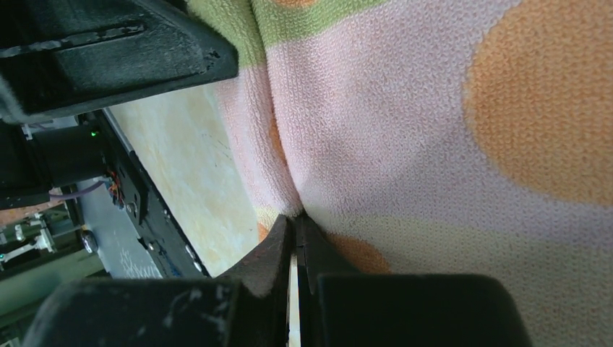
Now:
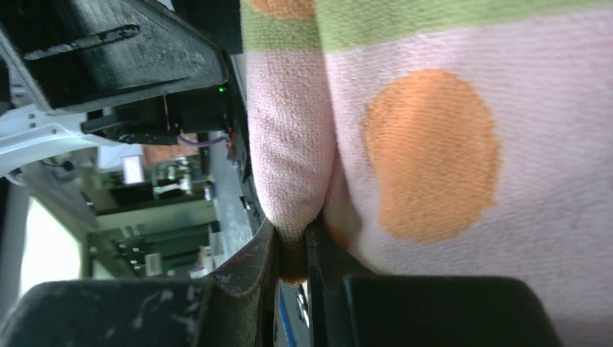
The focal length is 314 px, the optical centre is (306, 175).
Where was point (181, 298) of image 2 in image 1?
on the gripper
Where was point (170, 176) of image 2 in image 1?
[19, 237]
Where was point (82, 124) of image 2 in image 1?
out of view
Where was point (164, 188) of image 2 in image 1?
[11, 254]
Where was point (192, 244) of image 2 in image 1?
hidden
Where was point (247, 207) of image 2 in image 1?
[150, 247]
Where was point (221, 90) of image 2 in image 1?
[93, 135]
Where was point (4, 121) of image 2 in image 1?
out of view
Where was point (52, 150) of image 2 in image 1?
out of view
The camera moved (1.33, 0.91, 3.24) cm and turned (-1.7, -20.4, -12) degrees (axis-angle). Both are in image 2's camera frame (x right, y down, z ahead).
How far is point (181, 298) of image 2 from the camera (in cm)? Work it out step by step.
In image 1: it moves with the camera, so can't triangulate
Depth ~ 3.2 cm
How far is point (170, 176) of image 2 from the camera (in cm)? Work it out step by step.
In image 1: (19, 237)
Lens distortion: small
Corrected for the turn = (19, 237) rotated by (1.7, 20.4, 12) degrees = (175, 178)
Parallax in x = 175 - 170 = 5 px, too small to triangulate
Depth ~ 392.8 cm
